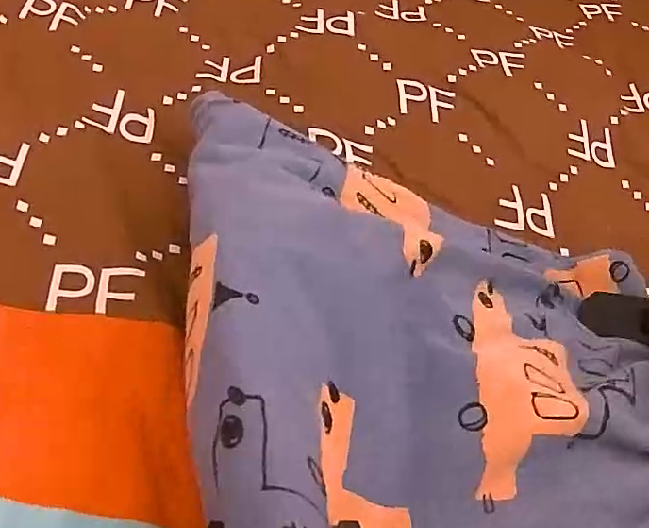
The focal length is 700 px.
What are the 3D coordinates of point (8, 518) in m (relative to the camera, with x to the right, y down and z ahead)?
(-0.081, 0.063, 0.157)

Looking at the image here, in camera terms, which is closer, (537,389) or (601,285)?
(537,389)

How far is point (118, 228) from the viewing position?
0.254 m

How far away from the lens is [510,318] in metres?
0.236

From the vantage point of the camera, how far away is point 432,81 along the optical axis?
366 millimetres

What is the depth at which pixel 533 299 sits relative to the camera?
0.249 m

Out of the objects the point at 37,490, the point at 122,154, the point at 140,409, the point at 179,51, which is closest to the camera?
the point at 37,490

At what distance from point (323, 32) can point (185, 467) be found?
0.867 ft

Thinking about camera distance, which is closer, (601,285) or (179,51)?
(601,285)

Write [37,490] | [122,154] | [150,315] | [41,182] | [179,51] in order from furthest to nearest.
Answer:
[179,51] → [122,154] → [41,182] → [150,315] → [37,490]

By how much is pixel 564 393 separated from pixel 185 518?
0.124 metres

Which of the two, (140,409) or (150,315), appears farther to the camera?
(150,315)

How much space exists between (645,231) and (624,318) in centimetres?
12.9

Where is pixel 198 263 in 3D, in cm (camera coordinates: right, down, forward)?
(-3.5, -0.1, 19.0)

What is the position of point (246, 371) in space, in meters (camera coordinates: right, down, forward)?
(-0.018, 0.025, 0.159)

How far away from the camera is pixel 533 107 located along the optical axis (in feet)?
1.218

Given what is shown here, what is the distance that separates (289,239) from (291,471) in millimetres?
77

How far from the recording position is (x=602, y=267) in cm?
27.5

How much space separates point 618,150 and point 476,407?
0.240m

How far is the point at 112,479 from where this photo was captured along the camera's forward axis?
0.177 m

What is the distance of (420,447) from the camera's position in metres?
0.190

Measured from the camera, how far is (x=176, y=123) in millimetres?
312

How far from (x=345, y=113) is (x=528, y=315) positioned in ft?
0.473
